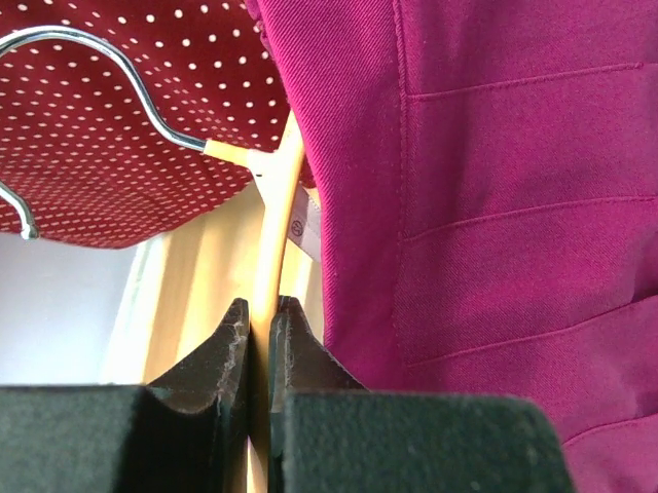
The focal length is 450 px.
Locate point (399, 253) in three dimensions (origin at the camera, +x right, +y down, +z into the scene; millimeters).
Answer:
(21, 2, 137)

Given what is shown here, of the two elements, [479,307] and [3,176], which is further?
[3,176]

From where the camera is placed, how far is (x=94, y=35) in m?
0.200

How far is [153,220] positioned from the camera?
466mm

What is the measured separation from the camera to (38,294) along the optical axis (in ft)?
1.828

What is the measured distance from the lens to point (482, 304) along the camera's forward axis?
0.500 feet

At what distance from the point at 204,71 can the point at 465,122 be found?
0.465 feet

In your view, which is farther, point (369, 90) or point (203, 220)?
point (203, 220)

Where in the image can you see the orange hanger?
[273,226]

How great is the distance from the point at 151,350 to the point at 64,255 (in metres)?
0.191

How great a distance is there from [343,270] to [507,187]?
0.070m

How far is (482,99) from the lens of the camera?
144mm

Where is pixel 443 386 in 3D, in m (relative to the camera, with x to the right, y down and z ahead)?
(0.038, 0.047, 0.150)

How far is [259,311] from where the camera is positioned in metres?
0.116

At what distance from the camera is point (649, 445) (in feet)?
0.630

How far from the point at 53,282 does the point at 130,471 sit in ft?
2.136

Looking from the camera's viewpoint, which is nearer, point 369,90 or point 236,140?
point 369,90

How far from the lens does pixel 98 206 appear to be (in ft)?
1.402
